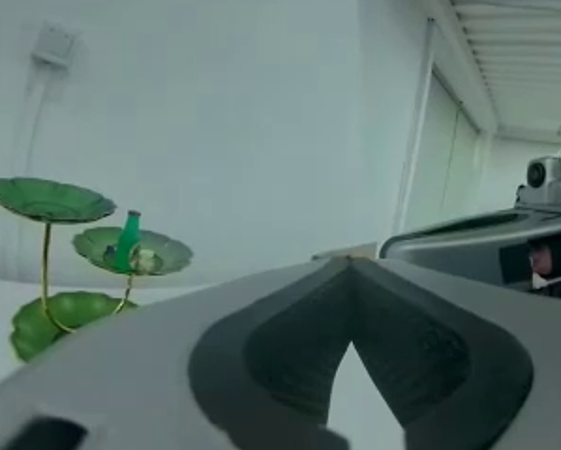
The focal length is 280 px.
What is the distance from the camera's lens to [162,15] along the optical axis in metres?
0.60

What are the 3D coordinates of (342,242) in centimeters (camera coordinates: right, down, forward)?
(31.8, 10.1, 151.2)

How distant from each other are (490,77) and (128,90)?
3.71m

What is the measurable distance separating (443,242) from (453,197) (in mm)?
4148

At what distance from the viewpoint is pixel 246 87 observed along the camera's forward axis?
840 mm

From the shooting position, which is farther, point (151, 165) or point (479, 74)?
point (479, 74)

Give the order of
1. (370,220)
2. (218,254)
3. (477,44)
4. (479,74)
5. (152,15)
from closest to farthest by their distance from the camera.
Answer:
1. (152,15)
2. (218,254)
3. (370,220)
4. (477,44)
5. (479,74)

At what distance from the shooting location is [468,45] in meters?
1.95

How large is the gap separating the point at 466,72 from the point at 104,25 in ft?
10.15

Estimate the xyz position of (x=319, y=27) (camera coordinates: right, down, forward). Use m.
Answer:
(0.130, -0.774, 0.929)

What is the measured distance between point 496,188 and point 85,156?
5621 mm

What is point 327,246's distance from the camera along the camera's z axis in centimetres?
141.5

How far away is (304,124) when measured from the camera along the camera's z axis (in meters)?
1.06

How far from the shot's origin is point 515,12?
1.26 meters

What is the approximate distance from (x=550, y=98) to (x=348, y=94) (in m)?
3.56

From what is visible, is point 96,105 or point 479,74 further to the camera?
point 479,74

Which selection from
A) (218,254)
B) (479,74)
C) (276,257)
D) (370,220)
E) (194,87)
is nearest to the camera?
(194,87)

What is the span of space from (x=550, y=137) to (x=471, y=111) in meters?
1.89

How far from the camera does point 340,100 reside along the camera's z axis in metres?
1.16

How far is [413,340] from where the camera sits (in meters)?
0.08

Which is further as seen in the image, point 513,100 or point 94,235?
point 513,100

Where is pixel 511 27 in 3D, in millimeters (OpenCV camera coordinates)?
(1941, -1546, 1461)

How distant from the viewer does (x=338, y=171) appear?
4.295ft
